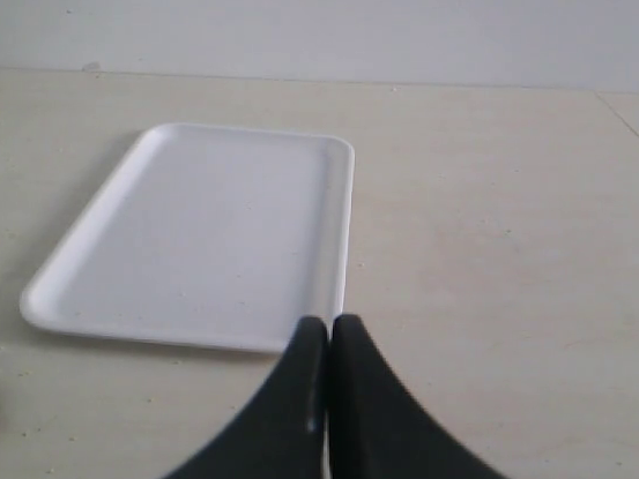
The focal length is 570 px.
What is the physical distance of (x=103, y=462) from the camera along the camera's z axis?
28.6 centimetres

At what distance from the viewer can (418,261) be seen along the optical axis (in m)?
0.413

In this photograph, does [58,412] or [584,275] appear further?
[584,275]

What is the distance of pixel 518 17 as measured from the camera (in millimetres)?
615

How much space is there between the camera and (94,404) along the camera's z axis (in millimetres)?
311

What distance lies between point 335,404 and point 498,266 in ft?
1.110

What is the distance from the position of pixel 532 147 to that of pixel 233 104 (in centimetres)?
30.8

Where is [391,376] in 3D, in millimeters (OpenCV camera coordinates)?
(12, 22, 93)

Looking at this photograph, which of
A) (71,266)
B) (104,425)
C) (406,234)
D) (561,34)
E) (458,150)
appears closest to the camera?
(104,425)

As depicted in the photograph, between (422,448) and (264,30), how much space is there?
61.0 cm

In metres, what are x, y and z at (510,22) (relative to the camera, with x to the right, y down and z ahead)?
(0.212, -0.241, 0.619)

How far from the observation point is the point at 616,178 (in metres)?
0.518

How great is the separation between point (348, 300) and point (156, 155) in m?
0.236

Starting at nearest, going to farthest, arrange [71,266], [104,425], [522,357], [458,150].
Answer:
[104,425], [522,357], [71,266], [458,150]

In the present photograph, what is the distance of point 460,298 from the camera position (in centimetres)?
38.5

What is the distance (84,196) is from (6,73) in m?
0.273

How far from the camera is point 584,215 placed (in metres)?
0.468

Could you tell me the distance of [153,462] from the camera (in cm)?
28.7

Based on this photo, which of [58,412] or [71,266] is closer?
[58,412]

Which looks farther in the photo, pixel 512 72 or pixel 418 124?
pixel 512 72

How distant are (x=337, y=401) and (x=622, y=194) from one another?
484mm

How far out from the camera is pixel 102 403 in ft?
1.023

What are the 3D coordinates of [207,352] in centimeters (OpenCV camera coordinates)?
(-6.5, 6.6, 34.0)
